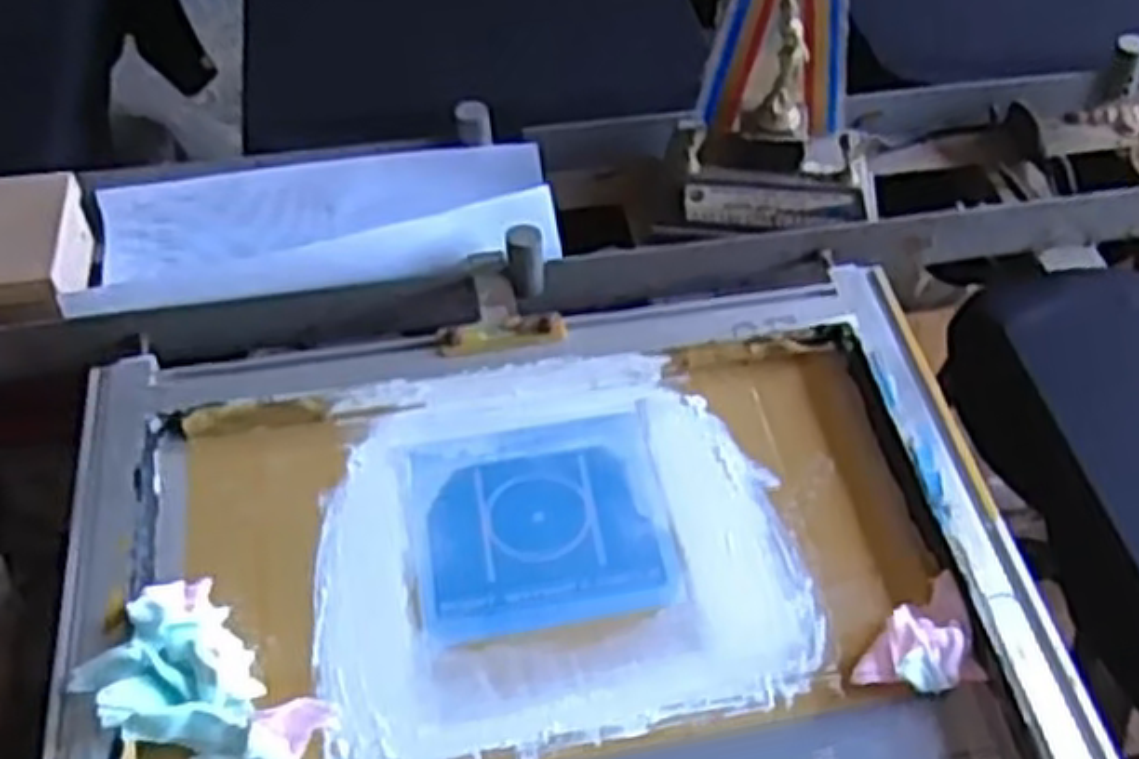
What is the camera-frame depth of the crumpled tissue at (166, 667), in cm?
65.6
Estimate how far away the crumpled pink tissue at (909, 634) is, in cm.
68.7
